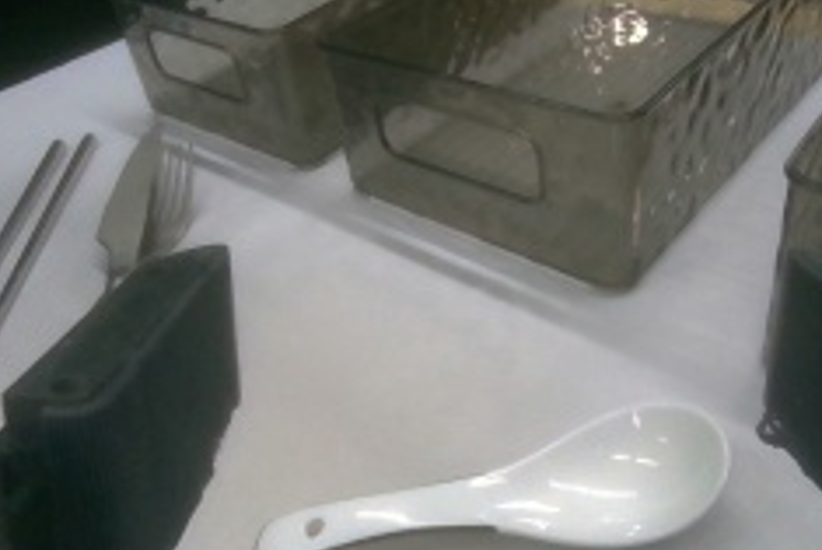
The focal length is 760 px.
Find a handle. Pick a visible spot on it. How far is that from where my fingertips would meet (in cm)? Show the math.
Where the fingertips would meet: pixel (492, 283), depth ≈ 11.2 cm
Handle: pixel (323, 527), depth ≈ 21.8 cm
Ahead = object depth - fingertip depth = 21.8 - 11.2 = 10.6 cm
Right of the fingertips ≈ -4.0 cm
Down from the fingertips ≈ 7.6 cm
Total distance = √(ahead² + right² + down²) = √(10.6² + (-4.0)² + 7.6²) = 13.6 cm
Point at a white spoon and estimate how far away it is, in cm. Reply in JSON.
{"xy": [610, 492], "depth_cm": 22.5}
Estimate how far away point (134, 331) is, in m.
0.078
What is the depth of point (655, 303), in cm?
28.5
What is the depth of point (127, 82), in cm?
51.1
